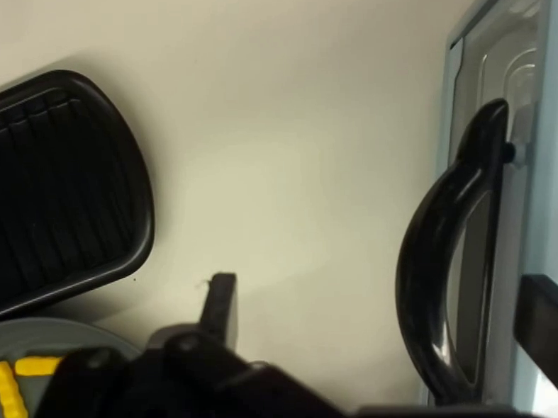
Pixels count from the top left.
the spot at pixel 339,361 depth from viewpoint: 38.9 cm
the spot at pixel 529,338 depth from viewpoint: 15.1 cm
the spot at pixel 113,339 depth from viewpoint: 38.1 cm
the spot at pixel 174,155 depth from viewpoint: 39.3 cm
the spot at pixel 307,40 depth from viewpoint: 37.9 cm
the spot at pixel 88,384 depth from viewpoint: 9.9 cm
